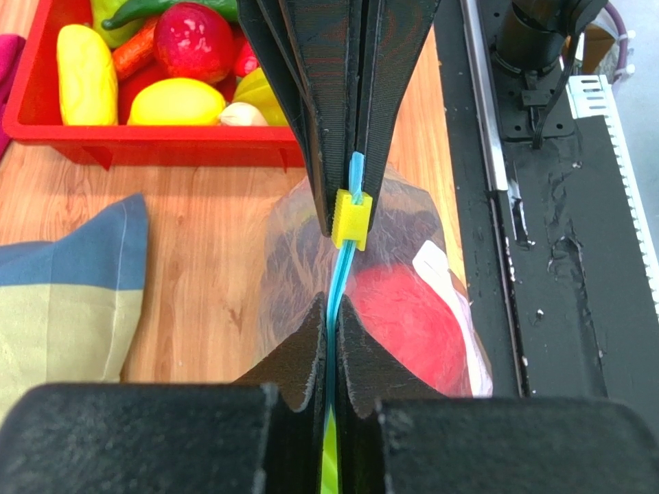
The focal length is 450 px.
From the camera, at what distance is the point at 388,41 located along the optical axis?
98 mm

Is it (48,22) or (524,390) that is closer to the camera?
(524,390)

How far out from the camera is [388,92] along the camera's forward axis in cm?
10.6

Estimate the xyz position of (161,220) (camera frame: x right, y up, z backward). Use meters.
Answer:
(-0.159, 0.025, -0.425)

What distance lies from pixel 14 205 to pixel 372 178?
1.487 ft

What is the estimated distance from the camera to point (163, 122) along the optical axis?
1.275 feet

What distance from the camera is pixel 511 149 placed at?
0.43 m

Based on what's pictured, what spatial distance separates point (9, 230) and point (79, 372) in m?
0.21

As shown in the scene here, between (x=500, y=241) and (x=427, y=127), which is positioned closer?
(x=500, y=241)

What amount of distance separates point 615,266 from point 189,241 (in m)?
0.38

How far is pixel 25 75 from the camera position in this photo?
39.1 centimetres

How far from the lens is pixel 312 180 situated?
135 mm

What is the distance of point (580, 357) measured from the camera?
0.36m

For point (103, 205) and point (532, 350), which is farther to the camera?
point (103, 205)

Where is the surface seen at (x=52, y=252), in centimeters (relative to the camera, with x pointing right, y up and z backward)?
(-20.3, -0.4, -32.6)

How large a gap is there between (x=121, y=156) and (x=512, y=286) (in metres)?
0.38

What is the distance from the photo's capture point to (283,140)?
1.176 ft
